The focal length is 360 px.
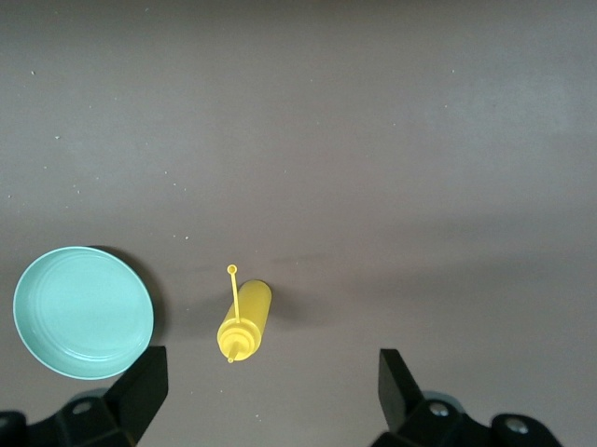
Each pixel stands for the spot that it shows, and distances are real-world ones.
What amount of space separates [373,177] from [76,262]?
0.436 metres

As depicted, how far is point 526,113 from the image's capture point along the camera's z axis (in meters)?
0.482

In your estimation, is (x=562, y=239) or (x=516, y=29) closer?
(x=516, y=29)

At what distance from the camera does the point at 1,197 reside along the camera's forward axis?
1.666 feet

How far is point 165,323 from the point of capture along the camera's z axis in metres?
0.533

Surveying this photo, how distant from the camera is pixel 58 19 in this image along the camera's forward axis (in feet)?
1.548

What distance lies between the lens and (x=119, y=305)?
1.716ft

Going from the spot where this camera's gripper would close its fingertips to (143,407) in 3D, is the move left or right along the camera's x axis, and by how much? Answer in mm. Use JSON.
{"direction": "left", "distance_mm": 45}

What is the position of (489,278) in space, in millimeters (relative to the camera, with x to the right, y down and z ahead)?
(271, 78, 516)

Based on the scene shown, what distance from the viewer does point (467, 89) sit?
0.479 metres

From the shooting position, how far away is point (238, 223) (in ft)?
1.669

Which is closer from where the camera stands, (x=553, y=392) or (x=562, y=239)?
(x=562, y=239)

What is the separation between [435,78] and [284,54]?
0.662 feet

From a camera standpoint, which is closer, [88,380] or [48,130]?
[48,130]

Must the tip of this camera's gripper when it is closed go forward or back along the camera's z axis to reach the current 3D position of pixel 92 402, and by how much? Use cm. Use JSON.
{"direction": "back", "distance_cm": 5.5}

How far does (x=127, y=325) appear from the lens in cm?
52.7

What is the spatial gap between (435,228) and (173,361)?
0.433 m

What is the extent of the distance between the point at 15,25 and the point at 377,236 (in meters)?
0.560

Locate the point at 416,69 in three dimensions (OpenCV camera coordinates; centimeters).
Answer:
(15.3, -20.7, 47.6)

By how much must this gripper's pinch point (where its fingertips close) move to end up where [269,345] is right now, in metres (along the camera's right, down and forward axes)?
(-0.036, 0.119, 0.372)

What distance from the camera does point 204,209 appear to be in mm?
506

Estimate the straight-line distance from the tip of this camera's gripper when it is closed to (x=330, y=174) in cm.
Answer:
36.1

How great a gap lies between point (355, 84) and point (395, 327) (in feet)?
1.140

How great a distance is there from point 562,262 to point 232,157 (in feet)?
1.609

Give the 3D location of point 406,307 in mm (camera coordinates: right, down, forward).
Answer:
(153, 120, 523)
